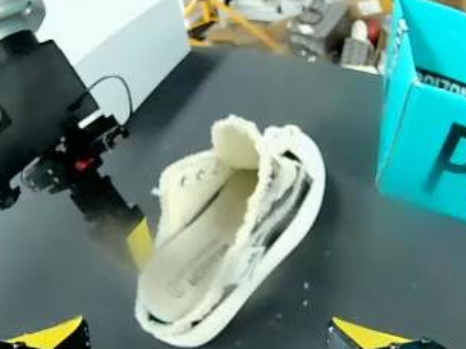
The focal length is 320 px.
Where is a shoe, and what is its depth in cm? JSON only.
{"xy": [206, 255], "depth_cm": 29.5}
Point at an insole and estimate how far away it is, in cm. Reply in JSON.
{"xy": [175, 278], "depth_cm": 28.6}
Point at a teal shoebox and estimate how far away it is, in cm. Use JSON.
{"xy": [463, 169], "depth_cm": 24.8}
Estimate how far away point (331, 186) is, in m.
0.357
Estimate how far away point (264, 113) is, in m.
0.448
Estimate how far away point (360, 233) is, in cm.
31.6
